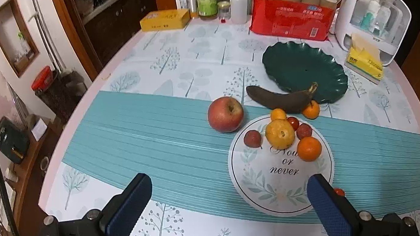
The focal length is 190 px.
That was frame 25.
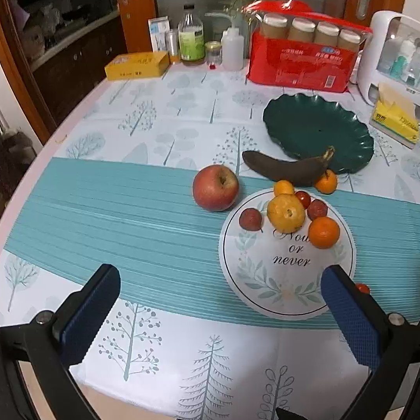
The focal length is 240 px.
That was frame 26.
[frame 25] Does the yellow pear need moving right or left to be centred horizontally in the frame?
left

